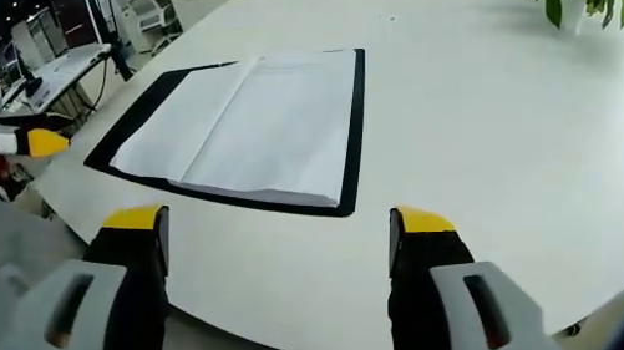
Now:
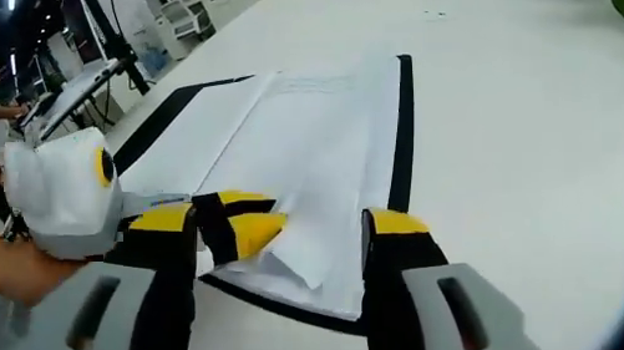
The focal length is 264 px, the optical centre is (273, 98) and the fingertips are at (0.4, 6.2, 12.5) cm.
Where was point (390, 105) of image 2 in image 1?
[347, 90]
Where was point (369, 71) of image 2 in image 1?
[332, 60]
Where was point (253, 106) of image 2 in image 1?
[239, 87]
